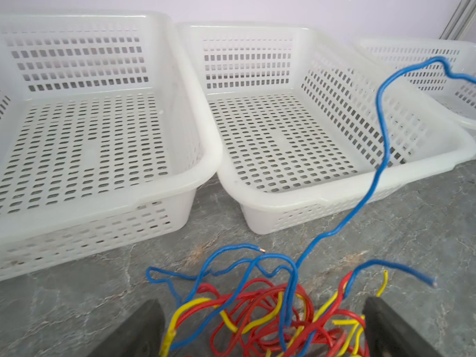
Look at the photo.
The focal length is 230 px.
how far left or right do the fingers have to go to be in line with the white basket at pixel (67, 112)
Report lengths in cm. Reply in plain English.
From here, 27.4 centimetres to the left.
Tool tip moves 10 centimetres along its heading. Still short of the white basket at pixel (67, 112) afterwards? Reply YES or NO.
YES
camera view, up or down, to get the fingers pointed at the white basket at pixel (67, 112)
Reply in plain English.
Move the hand up.
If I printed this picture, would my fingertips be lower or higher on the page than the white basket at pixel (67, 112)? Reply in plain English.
In the picture, the fingertips appear lower than the white basket at pixel (67, 112).
